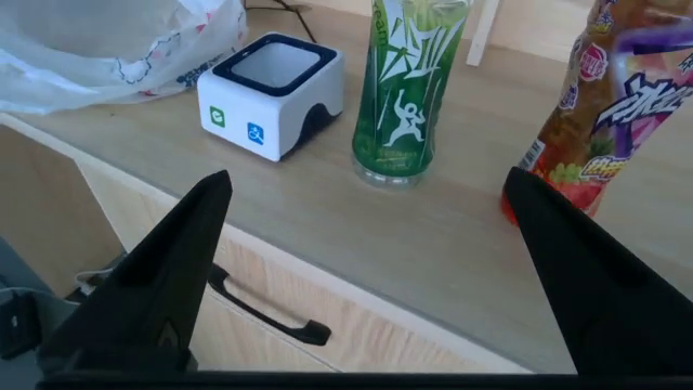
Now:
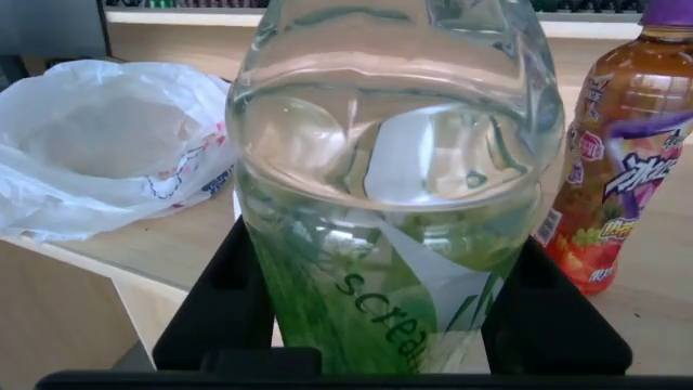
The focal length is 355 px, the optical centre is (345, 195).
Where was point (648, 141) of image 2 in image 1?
[662, 59]
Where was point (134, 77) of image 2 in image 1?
out of view
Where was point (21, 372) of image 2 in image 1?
[38, 246]
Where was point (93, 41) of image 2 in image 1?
out of view
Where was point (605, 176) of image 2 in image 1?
[602, 101]
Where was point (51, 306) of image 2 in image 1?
[62, 191]
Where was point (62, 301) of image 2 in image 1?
[72, 189]
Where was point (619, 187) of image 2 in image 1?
[614, 117]
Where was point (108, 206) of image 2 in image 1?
[72, 84]
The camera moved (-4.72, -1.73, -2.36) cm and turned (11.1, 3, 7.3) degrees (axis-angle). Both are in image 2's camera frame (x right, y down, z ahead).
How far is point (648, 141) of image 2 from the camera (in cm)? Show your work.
In image 1: (662, 59)
Lens distortion: small
With the camera's turn undone = (662, 59) rotated by (-11.1, -3, -7.3) degrees = (599, 104)
Disparity in x = 599 - 648 = -49 px
Pixels from centre = 599 - 345 = 254 px
Depth = (focal length × move right - pixels from centre × move ahead) / disparity = (355 × (-4.72) - 254 × (-2.36)) / (-49) = (-1675.6 - (-599.44)) / (-49) = -1076.16 / (-49) = 22.0 cm
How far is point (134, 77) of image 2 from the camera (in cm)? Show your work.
In image 1: out of view, so can't triangulate
Estimated depth ≈ 49.9 cm
